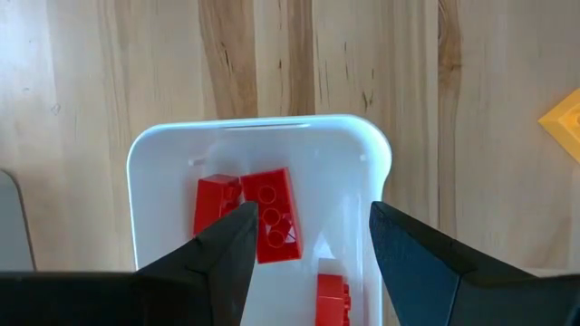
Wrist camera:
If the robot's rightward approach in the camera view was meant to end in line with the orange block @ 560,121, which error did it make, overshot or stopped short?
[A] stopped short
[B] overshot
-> [A]
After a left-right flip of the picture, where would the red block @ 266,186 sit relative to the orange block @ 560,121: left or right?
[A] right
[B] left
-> [A]
